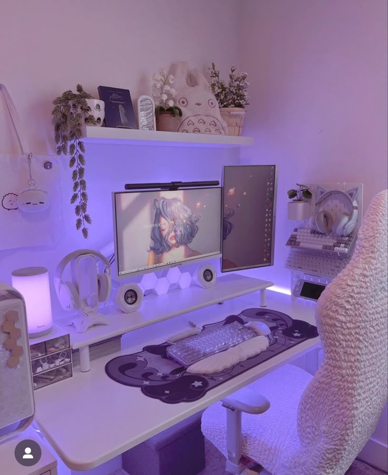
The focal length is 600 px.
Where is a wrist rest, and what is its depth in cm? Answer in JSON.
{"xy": [230, 356], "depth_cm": 224.5}
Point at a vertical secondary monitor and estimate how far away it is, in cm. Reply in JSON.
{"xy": [249, 216], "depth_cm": 273.5}
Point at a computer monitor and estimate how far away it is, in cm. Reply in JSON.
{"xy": [166, 229], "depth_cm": 251.3}
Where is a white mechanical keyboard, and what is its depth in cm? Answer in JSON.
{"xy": [209, 342], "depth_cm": 234.5}
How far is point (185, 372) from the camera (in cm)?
218.0
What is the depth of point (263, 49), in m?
2.919
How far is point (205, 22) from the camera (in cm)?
284.7
